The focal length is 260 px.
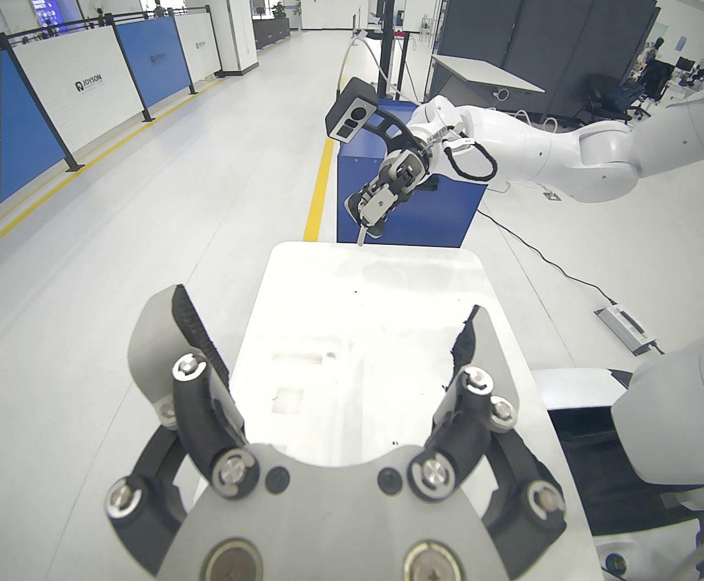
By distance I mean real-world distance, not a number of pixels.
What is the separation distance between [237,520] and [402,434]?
1.502 feet

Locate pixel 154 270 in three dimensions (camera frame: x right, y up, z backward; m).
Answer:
(-1.095, 0.146, -1.544)

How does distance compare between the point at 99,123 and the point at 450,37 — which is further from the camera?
the point at 450,37

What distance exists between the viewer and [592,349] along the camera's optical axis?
1.23 metres

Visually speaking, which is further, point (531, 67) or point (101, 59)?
point (531, 67)

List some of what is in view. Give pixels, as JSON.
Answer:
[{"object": "blue cabinet", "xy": [407, 204]}, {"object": "key", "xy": [361, 235]}]

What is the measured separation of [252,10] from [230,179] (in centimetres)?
626.5

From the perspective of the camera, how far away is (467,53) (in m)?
3.08

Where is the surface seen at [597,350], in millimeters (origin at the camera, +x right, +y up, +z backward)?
(1289, -271, -1223)

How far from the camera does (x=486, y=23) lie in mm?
2833

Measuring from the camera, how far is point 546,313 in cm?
137.4

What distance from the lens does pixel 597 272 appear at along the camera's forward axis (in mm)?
1584

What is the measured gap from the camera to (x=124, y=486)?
2.40 inches

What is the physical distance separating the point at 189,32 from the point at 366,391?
5936mm

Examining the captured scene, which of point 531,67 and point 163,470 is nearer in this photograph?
point 163,470

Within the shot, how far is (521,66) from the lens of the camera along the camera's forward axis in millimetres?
3084

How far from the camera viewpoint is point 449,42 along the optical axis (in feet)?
9.91

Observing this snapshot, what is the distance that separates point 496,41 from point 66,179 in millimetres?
5012
